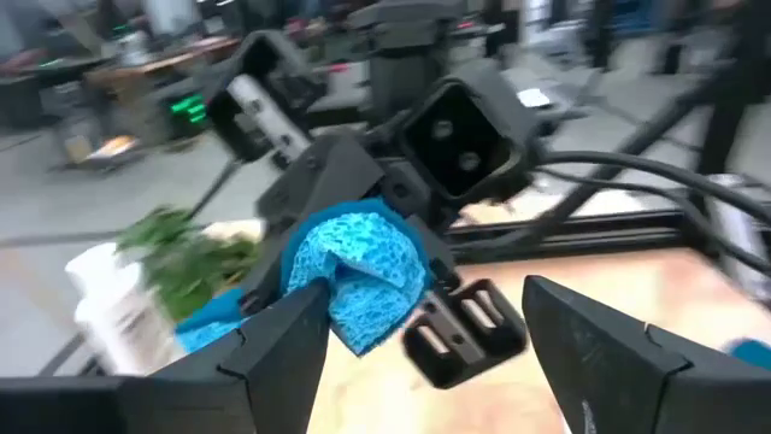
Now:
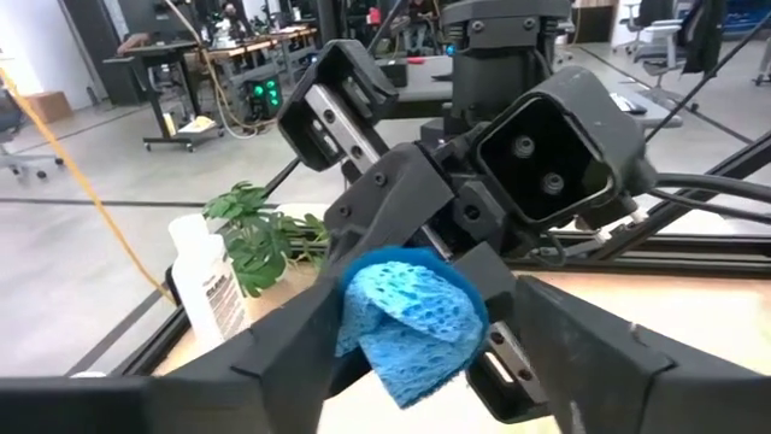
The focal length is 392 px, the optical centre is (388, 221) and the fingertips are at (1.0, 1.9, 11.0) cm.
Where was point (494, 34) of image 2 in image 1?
[397, 35]
